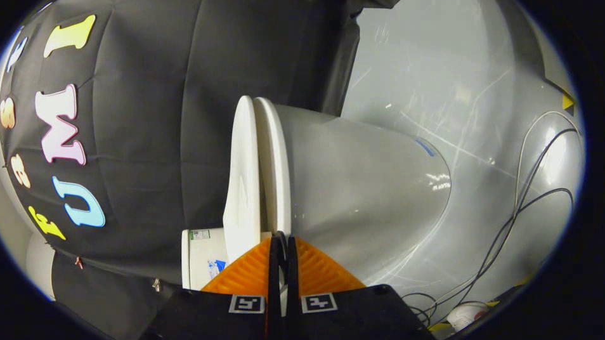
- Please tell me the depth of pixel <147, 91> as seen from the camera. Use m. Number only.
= 0.492
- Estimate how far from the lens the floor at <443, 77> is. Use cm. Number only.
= 36.5
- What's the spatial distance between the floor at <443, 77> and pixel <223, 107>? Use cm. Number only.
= 66.5
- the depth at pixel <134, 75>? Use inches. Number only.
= 17.4
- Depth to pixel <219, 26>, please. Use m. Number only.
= 0.470
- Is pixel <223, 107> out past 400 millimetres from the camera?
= Yep.
